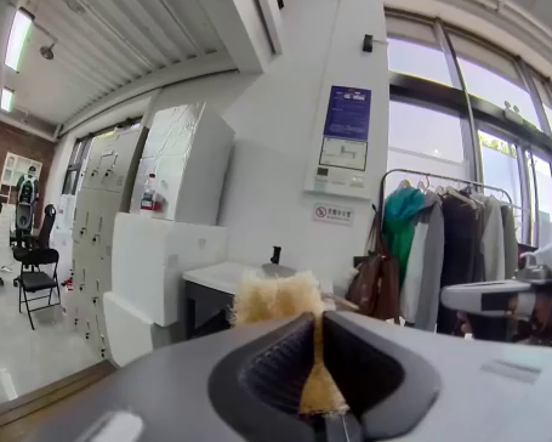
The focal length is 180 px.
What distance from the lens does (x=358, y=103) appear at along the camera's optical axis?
1.079m

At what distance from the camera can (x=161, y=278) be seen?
2.583 feet

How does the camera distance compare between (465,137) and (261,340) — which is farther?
(465,137)

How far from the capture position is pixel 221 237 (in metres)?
1.205

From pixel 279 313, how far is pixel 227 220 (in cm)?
122.2

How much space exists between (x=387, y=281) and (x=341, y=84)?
1.388 m

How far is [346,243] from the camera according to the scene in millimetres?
1054

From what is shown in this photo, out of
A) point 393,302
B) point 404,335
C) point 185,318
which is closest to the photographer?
point 404,335

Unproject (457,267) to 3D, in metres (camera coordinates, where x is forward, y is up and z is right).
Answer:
(0.608, -0.234, 0.879)

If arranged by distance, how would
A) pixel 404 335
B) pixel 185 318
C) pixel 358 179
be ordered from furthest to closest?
pixel 358 179, pixel 185 318, pixel 404 335

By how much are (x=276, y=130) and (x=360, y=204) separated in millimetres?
800

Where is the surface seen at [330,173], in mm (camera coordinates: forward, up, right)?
(1085, 304, 334)

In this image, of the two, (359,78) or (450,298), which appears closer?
(450,298)

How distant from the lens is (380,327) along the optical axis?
7.2 cm

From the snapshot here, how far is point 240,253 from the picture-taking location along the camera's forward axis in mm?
1238

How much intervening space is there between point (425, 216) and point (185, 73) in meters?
2.485

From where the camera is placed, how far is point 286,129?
4.059ft

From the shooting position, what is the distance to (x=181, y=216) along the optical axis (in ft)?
3.162

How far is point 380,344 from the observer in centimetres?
5.6

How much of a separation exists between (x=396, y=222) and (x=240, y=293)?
1047mm

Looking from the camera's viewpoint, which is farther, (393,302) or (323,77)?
(323,77)

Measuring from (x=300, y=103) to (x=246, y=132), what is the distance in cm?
45.5

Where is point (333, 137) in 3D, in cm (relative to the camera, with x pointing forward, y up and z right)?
(110.6, 55.6, 36.0)
